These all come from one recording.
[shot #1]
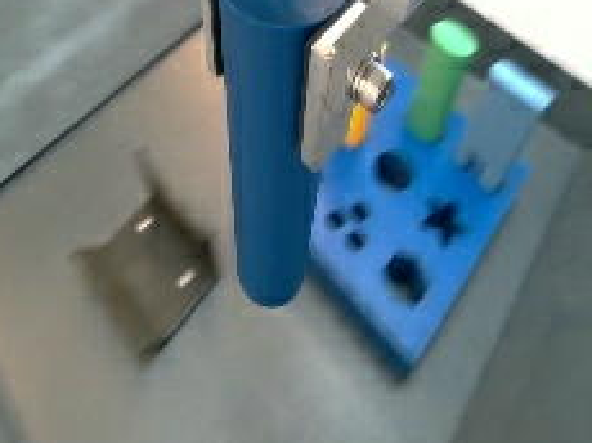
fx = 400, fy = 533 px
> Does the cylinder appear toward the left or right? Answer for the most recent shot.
Right
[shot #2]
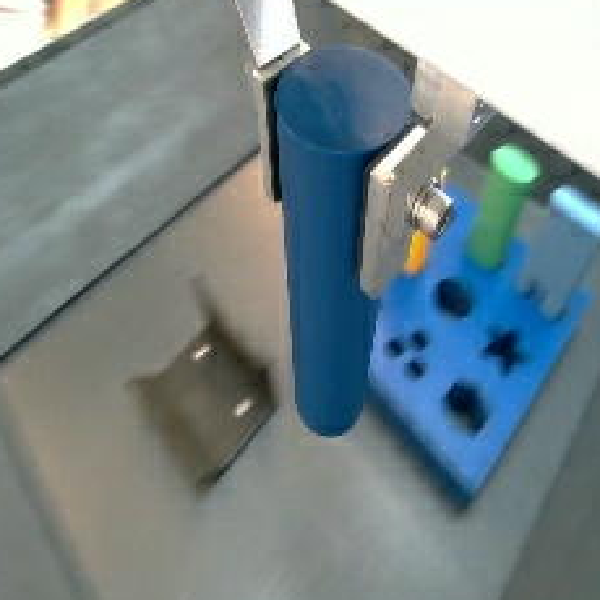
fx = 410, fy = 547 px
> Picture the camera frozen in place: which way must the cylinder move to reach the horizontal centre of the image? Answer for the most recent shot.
Left
